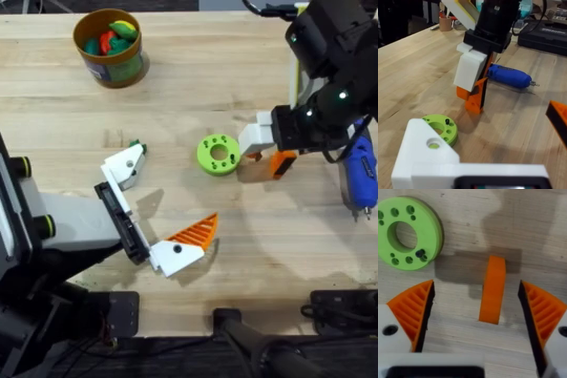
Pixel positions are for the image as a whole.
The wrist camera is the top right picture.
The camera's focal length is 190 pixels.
I'm checking: the white tipless bracket @ (425, 152) further than 4 cm from the camera? yep
Can you tell how far the black case @ (552, 36) is from the camera? 77.3 cm
Which of the spot at (453, 65) and the spot at (536, 56) is the camera farther from? the spot at (536, 56)
I'd like the distance from the camera to the spot at (556, 146). 38.1 cm
How far off is the spot at (488, 117) from whoever took this picture? 43.2 cm
is the spot at (504, 107) nearer to camera compared to the spot at (489, 10) nope
what depth is the spot at (417, 98) at 46.6 cm
Now find how far the white tipless bracket @ (425, 152) is from the black case @ (552, 36). 79.5 cm
